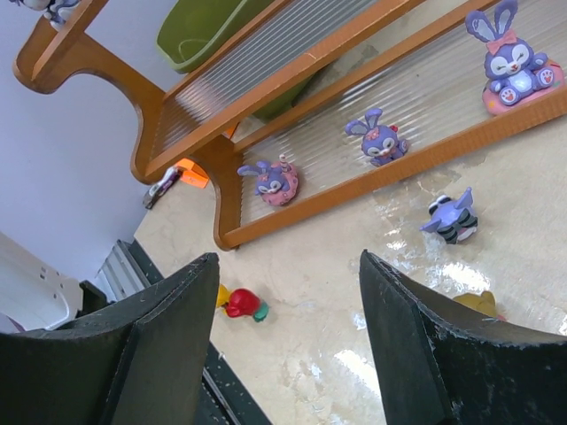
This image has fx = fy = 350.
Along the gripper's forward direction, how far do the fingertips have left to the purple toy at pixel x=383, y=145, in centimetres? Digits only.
20.1
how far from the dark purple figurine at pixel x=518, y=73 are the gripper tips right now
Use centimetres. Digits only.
29.1
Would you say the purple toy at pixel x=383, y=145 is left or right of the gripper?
right
